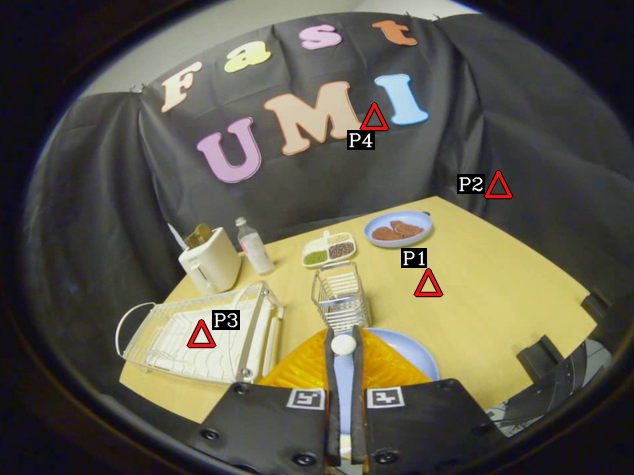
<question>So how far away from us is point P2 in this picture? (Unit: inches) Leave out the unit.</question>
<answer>28</answer>
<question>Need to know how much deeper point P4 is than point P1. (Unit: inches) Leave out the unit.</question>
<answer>14</answer>
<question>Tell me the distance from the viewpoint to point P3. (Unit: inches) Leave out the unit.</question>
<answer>17</answer>
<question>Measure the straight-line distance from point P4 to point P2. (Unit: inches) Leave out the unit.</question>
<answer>26</answer>
